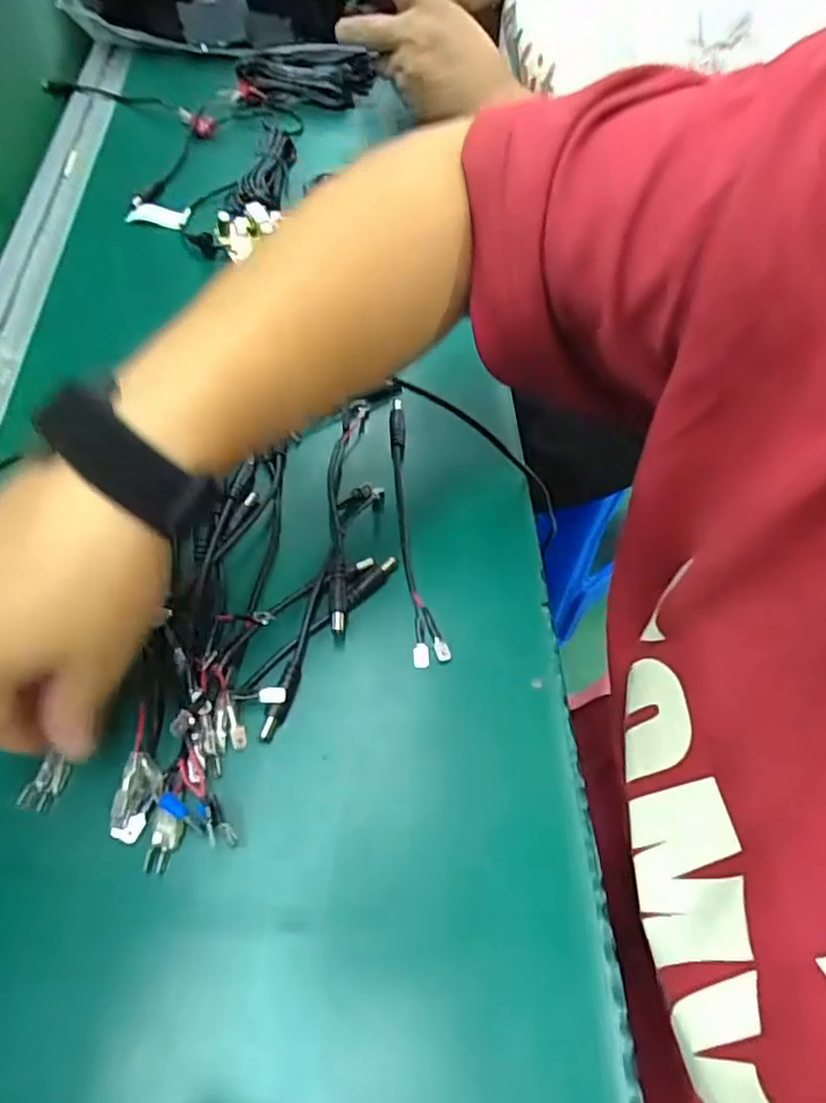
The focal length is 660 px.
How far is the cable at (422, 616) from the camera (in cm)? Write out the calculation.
Edge pixels: (396, 394), (429, 667)
Actual size ≈ 14.3 cm
Size in the image = sqrt((429 - 396)^2 + (667 - 394)^2) = 275 px
Distance from the camera = focal length * actual size / size in the image = 660 * 14.3 / 275 = 34.3 cm
